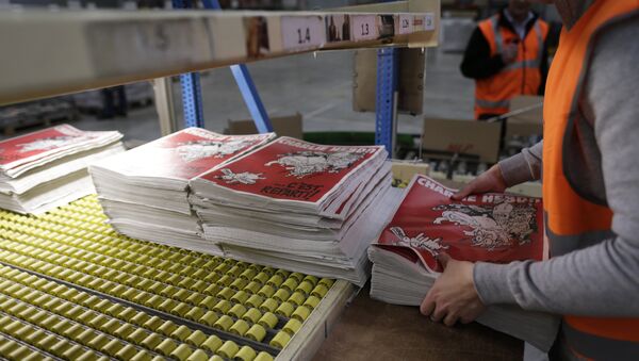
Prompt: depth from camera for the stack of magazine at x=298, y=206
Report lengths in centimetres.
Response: 106.4 centimetres

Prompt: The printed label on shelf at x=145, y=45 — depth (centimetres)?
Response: 63.2 centimetres

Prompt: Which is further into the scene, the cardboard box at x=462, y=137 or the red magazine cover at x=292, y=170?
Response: the cardboard box

